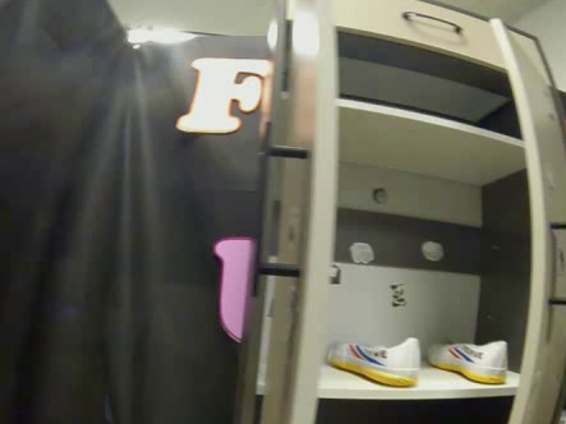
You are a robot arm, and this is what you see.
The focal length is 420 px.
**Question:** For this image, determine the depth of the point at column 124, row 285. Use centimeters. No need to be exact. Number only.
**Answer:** 93

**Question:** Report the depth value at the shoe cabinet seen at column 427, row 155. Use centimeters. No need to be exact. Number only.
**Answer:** 73

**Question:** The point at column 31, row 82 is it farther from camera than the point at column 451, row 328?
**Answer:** Nope.

